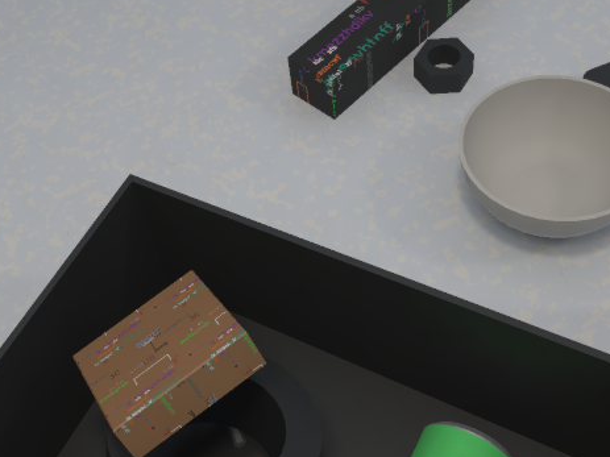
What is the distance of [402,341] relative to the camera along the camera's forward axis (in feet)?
1.800

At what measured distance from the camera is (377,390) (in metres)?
0.593

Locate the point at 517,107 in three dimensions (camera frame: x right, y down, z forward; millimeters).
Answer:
(146, -84, 674)

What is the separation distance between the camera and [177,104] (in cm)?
75.0

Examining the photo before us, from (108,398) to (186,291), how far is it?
0.072 m

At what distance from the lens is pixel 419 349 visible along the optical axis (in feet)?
1.792

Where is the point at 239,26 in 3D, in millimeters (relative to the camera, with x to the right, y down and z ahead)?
(-55, -169, 795)

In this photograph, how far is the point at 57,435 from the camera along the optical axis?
57.4 centimetres

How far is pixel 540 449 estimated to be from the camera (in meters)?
0.564

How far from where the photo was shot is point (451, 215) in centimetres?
66.6

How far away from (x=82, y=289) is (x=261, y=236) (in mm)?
109

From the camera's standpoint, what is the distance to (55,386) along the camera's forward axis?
1.815 ft
